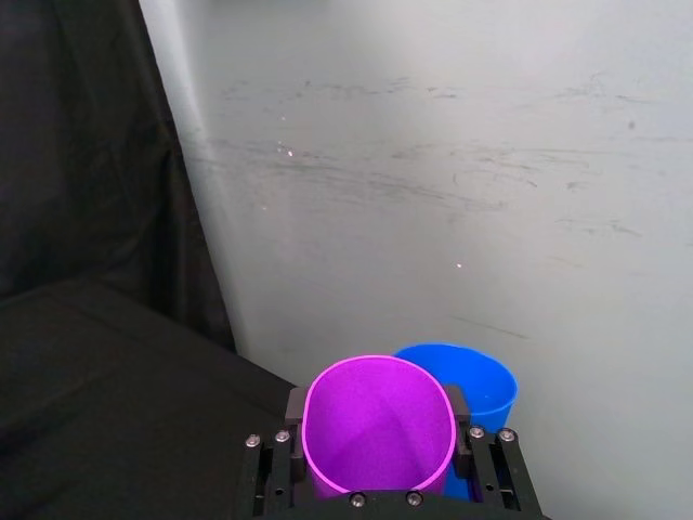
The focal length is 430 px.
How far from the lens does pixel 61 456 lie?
0.396 m

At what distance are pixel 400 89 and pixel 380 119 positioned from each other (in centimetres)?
5.2

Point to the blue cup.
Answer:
(484, 381)

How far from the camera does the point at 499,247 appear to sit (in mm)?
576

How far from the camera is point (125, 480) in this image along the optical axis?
0.371 metres

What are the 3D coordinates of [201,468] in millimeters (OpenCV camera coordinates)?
(-129, 186, 379)

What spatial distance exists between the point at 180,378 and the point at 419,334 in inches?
15.42

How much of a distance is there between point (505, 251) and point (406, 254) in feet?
0.509

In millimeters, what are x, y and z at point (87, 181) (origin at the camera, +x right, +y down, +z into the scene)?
(-435, -133, 712)

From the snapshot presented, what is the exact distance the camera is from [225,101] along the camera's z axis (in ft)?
2.587

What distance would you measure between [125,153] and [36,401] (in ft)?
1.467

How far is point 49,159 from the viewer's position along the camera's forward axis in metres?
0.667

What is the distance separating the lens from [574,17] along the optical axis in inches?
17.09

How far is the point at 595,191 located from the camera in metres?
0.482

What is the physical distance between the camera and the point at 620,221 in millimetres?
477

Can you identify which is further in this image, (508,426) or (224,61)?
(224,61)

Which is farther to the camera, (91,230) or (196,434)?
(91,230)

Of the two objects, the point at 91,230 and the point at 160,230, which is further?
the point at 160,230
